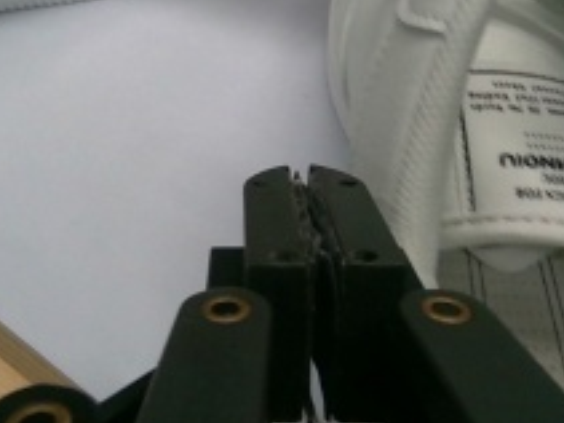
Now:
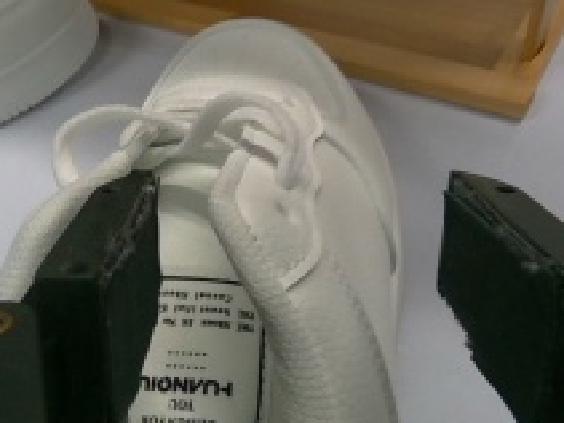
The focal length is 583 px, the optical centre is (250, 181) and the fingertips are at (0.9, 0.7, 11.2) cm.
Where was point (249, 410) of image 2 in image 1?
out of view
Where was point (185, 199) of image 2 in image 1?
[502, 13]
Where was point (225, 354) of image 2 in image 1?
out of view
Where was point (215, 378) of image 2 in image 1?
out of view
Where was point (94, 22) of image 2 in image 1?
out of view
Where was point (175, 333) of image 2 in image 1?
[524, 118]
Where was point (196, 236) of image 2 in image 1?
[516, 41]
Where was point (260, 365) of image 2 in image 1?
out of view
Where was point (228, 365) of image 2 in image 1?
out of view
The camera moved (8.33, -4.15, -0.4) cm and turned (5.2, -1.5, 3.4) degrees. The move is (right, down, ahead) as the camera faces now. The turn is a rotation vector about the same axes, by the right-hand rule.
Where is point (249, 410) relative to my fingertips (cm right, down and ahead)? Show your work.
In image 1: out of view, so can't triangulate
Estimated depth ~ 12.7 cm
Right of the camera = (x - centre x) * depth / focal length = (249 - 250) * 12.7 / 583 = 0.0 cm
Down from the camera = (y - centre y) * depth / focal length = (410 - 181) * 12.7 / 583 = 5.0 cm
Offset = (right, down, depth) - fingertips = (0.0, 5.0, 12.7) - (0.9, 0.7, 11.2) = (-0.9, 4.3, 1.5) cm
Would closing now pinch that exact spot? no
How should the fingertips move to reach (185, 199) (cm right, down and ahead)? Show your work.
In image 1: (502, 13)
Lens distortion: small
Corrected for the turn = (502, 13) rotated by (-5.2, 1.5, -3.4) degrees = (506, 53)
Disparity in x = 506 - 185 = 321 px
Pixels from centre = 506 - 250 = 256 px
Depth = (focal length * move right - pixels from centre * move ahead) / disparity = (583 * 8.33 - 256 * (-0.4)) / 321 = (4856.39 - (-102.4)) / 321 = 4958.79 / 321 = 15.4 cm
Right of the camera = (x - centre x) * depth / focal length = (185 - 250) * 15.4 / 583 = -1.7 cm
Down from the camera = (y - centre y) * depth / focal length = (199 - 181) * 15.4 / 583 = 0.5 cm
Offset = (right, down, depth) - fingertips = (-1.7, 0.5, 15.4) - (0.9, 0.7, 11.2) = (-2.6, -0.2, 4.2) cm
Would closing now pinch that exact spot? no
